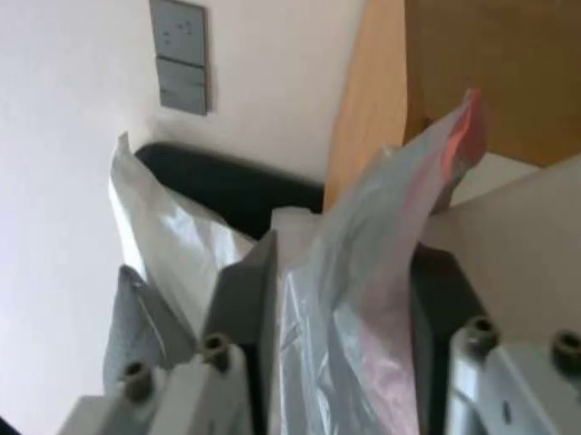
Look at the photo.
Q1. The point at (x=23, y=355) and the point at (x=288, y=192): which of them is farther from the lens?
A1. The point at (x=23, y=355) lies farther out.

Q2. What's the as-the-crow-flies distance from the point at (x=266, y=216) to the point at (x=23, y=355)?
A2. Looks like 126.3 centimeters.

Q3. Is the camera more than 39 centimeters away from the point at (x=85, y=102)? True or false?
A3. true

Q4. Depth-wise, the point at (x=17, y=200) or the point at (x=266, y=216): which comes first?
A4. The point at (x=266, y=216), it seems.

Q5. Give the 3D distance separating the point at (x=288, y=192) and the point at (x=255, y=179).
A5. The distance is about 7.1 centimeters.

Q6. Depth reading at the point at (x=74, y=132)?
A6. Its depth is about 86.6 centimeters.

